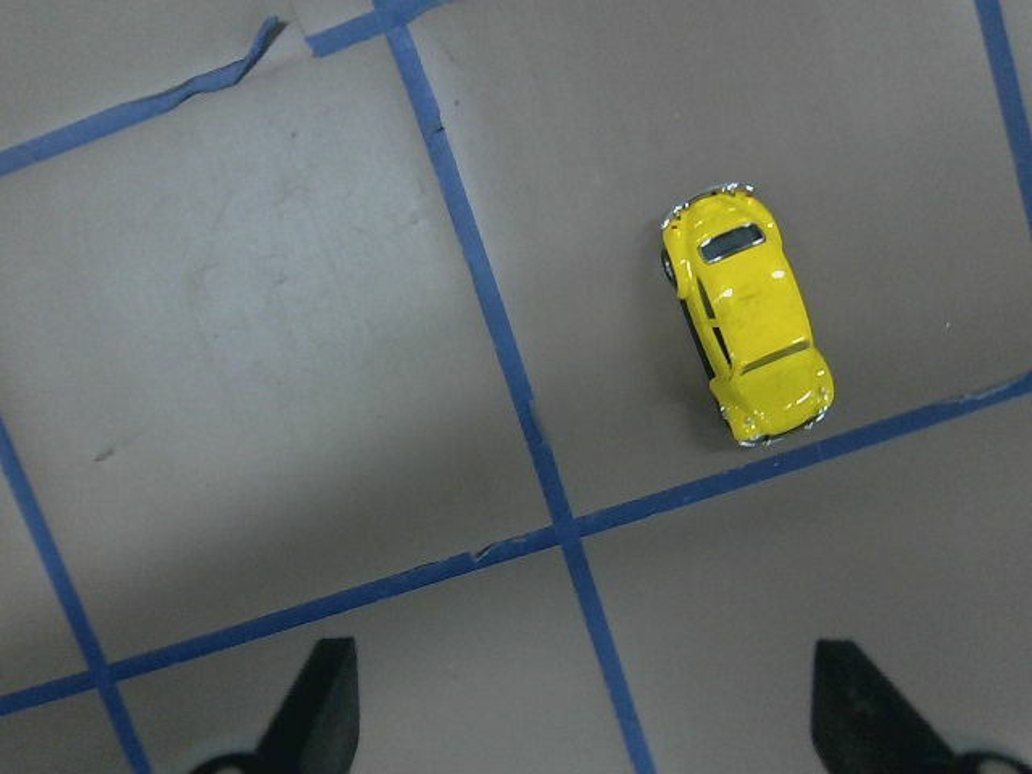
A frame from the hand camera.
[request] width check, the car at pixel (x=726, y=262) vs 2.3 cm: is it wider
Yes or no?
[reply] yes
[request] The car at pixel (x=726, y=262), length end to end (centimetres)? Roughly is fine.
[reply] 10 cm
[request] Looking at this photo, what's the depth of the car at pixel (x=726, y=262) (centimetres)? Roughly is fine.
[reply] 30 cm
